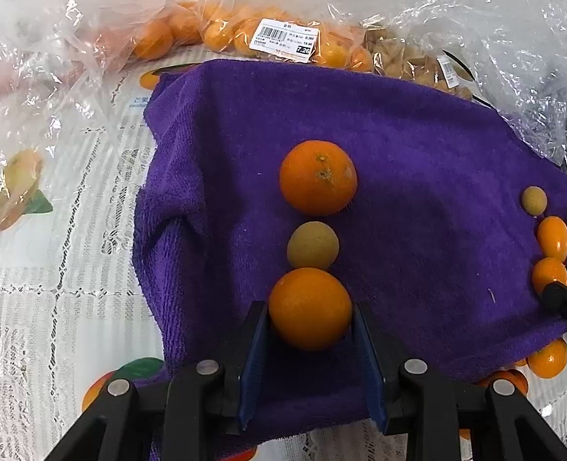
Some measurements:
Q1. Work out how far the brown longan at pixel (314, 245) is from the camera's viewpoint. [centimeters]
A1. approximately 13.5 centimeters

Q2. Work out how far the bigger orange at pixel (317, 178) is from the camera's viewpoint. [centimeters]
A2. approximately 14.4 centimeters

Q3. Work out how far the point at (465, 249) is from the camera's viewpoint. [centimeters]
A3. approximately 17.3 centimeters

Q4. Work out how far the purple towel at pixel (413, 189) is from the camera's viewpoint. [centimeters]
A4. approximately 19.0 centimeters

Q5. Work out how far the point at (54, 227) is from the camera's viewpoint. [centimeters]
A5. approximately 14.0 centimeters

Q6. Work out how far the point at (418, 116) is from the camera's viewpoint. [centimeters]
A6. approximately 22.1 centimeters

